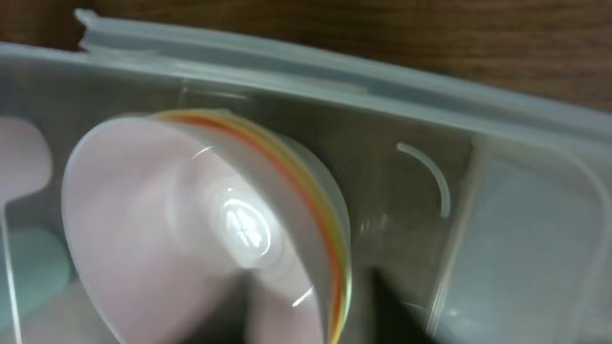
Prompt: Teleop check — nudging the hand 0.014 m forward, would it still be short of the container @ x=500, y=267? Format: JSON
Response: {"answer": true}

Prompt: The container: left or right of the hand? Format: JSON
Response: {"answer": "right"}

